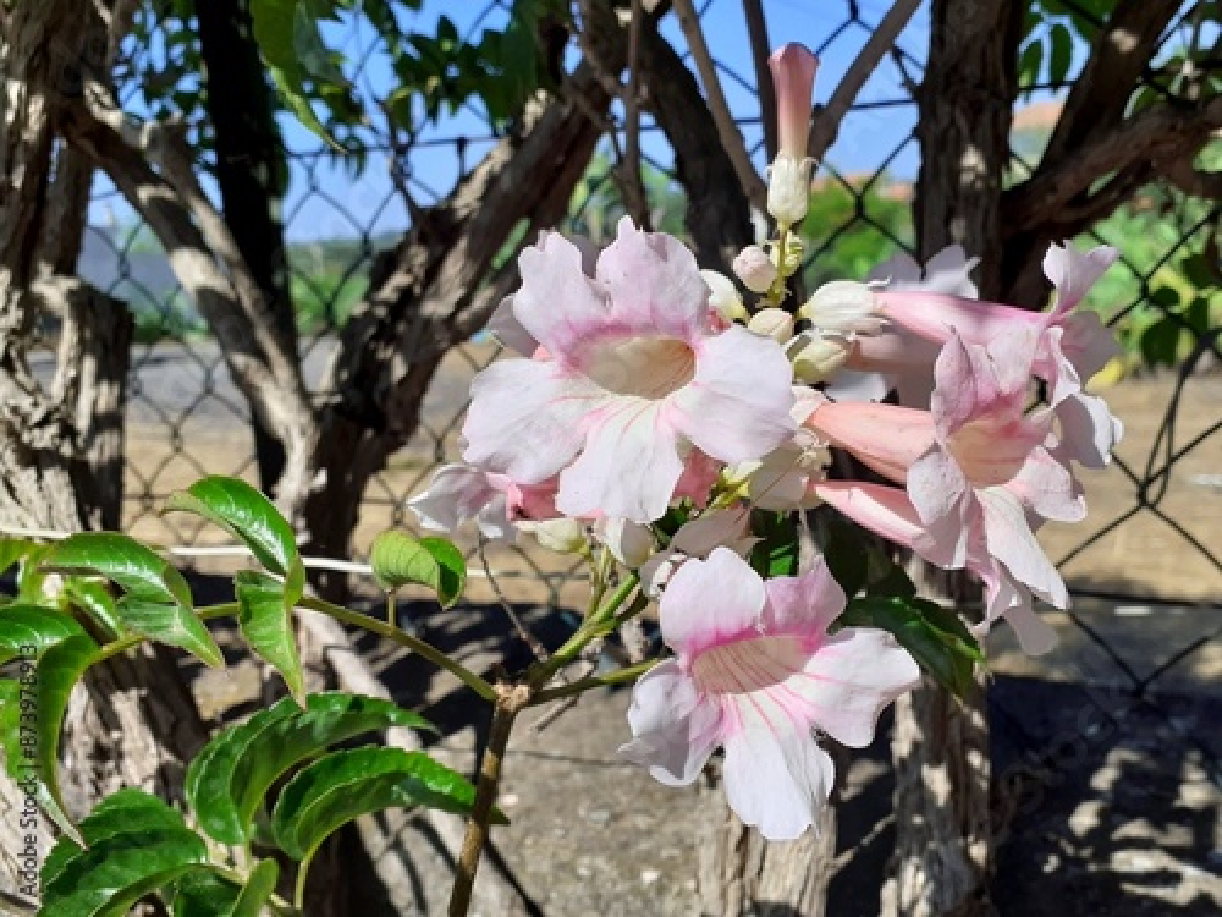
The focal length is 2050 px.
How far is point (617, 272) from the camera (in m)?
0.411
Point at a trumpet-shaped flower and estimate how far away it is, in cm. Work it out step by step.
Pixel: (624, 380)
Edges: (472, 402), (785, 360)
Size in pixels = sqrt((785 - 472)^2 + (402 - 360)^2) = 316 px
Actual size ≈ 6.4 cm
Depth = focal length * actual size / size in pixels = 2050 * 6.4 / 316 = 41.5 cm
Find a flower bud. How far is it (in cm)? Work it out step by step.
Pixel: (793, 96)
Edges: (778, 218), (793, 42)
Size in pixels = sqrt((793 - 778)^2 + (218 - 42)^2) = 177 px
Actual size ≈ 4.0 cm
Depth = focal length * actual size / size in pixels = 2050 * 4.0 / 177 = 46.3 cm
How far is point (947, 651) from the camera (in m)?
0.493
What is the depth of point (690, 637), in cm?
41.6
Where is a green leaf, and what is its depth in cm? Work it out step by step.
Pixel: (277, 754)
Edges: (191, 803), (387, 700)
Size in pixels = sqrt((387 - 191)^2 + (803 - 700)^2) = 221 px
Actual size ≈ 5.6 cm
Depth = focal length * actual size / size in pixels = 2050 * 5.6 / 221 = 51.9 cm
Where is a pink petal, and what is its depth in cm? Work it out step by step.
Pixel: (736, 397)
Edges: (717, 458), (756, 336)
Size in pixels = sqrt((756 - 717)^2 + (458 - 336)^2) = 128 px
Actual size ≈ 2.5 cm
Depth = focal length * actual size / size in pixels = 2050 * 2.5 / 128 = 40.0 cm
